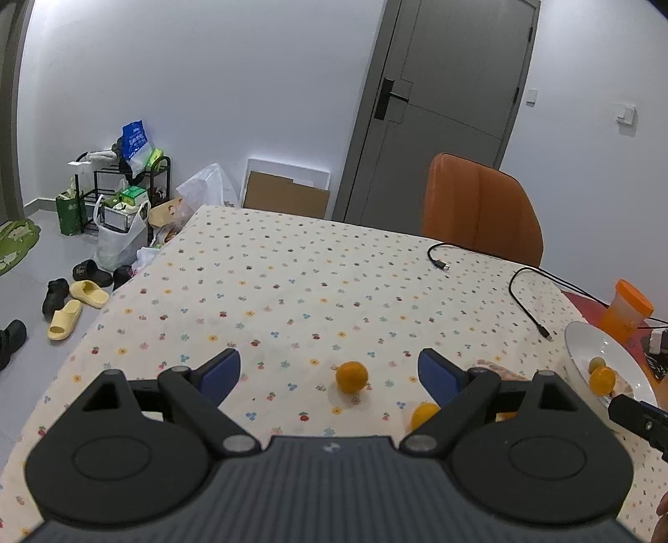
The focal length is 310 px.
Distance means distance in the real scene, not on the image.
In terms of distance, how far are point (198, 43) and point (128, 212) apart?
977 mm

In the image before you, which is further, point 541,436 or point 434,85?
point 434,85

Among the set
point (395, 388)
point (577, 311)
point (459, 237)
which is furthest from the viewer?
point (459, 237)

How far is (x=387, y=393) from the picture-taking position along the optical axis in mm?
243

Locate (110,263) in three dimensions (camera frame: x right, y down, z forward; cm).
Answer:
(-114.7, -8.1, 132.2)

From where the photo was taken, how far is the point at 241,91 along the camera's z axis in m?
1.37

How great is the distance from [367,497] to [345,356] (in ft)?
0.74

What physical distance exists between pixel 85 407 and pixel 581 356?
1.657 ft

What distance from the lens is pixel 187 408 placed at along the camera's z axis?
0.07 meters

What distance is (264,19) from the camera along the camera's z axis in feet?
3.79

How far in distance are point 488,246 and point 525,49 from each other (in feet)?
4.94

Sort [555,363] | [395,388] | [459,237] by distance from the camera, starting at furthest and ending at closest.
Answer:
[459,237] > [555,363] > [395,388]

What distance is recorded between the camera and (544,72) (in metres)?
1.09

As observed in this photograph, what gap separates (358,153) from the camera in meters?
1.56

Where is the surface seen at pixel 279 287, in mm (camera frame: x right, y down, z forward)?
(-56, 9, 333)

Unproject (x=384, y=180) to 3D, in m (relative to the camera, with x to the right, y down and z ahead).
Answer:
(0.292, -0.542, 1.642)

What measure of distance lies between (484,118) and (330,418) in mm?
1802

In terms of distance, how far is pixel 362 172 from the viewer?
1.62m

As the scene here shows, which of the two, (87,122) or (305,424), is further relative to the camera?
(87,122)

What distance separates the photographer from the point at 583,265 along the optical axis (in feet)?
3.02

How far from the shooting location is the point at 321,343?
0.28 meters

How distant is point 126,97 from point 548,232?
235.4 centimetres
